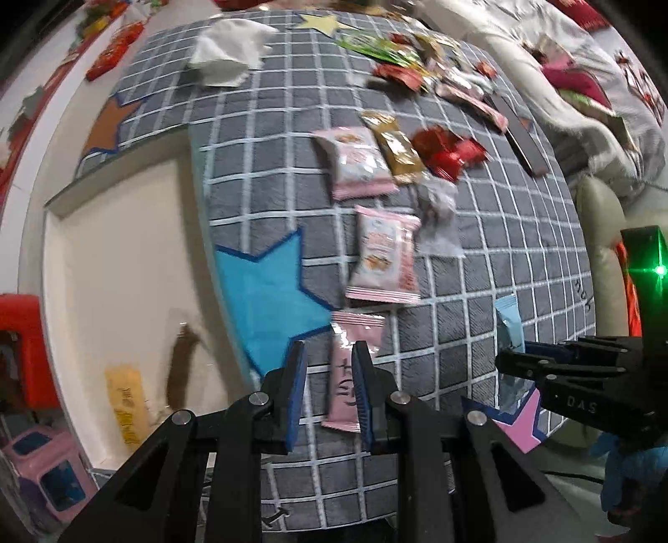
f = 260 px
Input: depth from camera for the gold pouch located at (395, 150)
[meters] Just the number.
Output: 0.217
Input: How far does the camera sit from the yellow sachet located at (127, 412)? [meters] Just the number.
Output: 0.147
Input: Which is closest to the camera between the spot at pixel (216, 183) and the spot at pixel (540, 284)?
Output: spot at pixel (216, 183)
